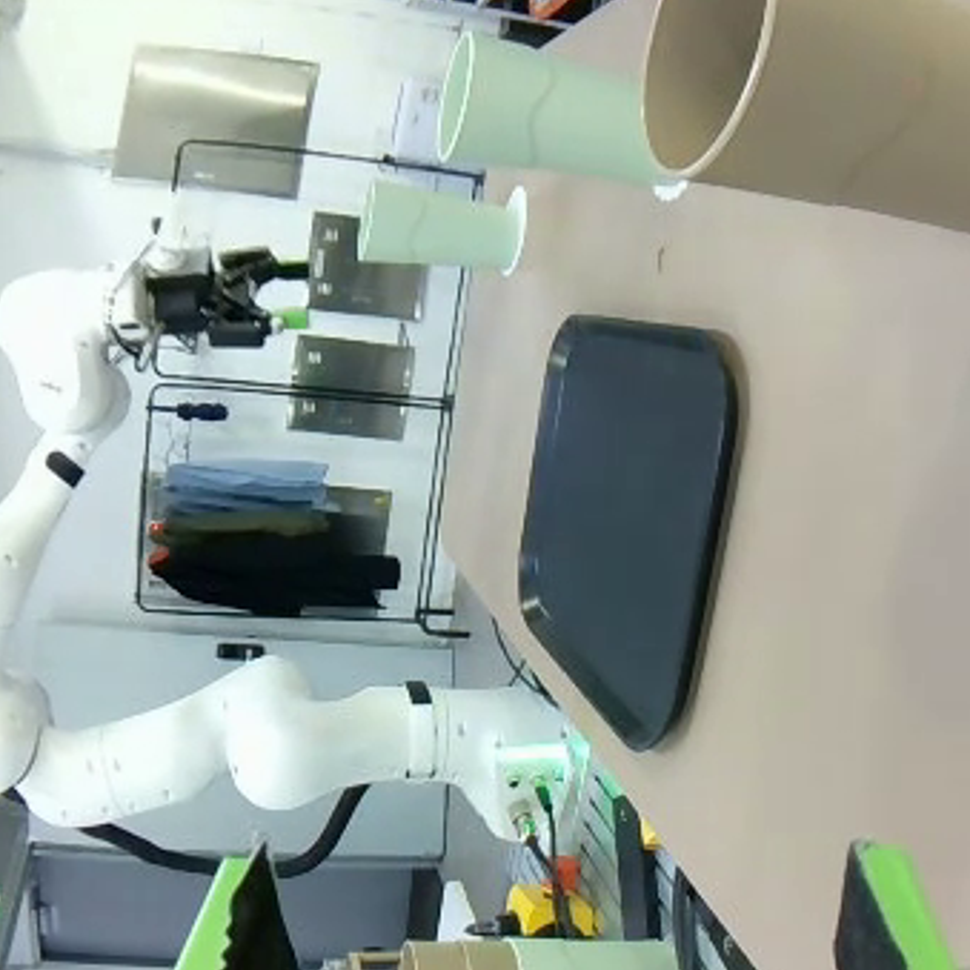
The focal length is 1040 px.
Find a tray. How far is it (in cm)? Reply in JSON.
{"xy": [625, 516], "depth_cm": 71.4}
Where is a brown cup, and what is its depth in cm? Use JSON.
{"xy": [879, 81], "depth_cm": 24.4}
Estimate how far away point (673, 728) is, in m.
0.626
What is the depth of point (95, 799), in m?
1.057
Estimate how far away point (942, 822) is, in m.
0.387
